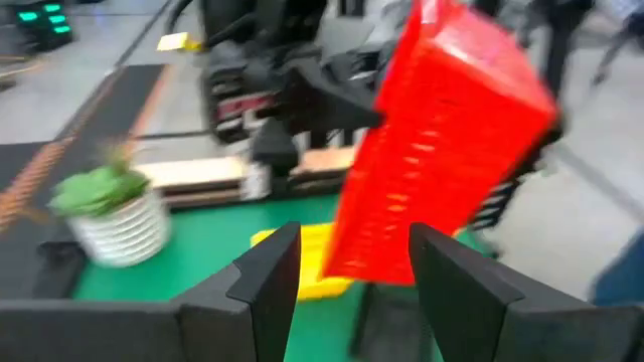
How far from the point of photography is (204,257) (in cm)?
60.2

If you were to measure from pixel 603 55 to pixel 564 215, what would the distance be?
107.35 inches

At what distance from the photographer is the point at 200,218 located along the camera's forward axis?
26.75 inches

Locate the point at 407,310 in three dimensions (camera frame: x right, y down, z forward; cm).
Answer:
(13.4, 20.6, 53.0)

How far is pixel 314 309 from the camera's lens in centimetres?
52.9

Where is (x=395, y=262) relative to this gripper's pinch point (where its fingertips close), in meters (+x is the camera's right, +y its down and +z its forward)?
(0.049, 0.047, 0.161)

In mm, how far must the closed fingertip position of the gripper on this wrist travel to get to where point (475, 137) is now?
131

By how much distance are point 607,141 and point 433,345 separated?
2844 millimetres

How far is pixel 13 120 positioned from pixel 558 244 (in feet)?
13.088

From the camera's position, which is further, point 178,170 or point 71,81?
point 71,81

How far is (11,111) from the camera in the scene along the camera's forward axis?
2.766 meters

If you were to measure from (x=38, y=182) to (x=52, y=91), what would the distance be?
3173 millimetres

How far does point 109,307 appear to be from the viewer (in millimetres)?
35

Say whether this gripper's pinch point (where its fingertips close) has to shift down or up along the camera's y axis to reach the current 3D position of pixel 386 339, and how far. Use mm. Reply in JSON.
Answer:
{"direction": "down", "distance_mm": 217}

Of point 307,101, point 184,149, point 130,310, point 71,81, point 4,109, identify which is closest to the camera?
point 130,310

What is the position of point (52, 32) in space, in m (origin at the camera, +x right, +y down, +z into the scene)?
(-3.259, -1.814, 3.862)

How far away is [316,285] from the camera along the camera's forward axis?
0.512 meters

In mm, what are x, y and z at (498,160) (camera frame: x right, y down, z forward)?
(111, -15, 208)

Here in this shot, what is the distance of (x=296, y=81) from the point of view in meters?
0.259

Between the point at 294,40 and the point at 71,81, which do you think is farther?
the point at 71,81

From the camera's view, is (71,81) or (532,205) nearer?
(532,205)

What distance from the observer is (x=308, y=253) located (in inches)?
23.41

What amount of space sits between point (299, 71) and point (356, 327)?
1.323 feet

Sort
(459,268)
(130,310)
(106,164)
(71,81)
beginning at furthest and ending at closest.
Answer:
(71,81), (106,164), (459,268), (130,310)

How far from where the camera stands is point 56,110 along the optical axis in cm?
281.2

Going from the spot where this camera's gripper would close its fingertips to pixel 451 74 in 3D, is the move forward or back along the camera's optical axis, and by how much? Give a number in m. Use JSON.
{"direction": "forward", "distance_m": 0.071}
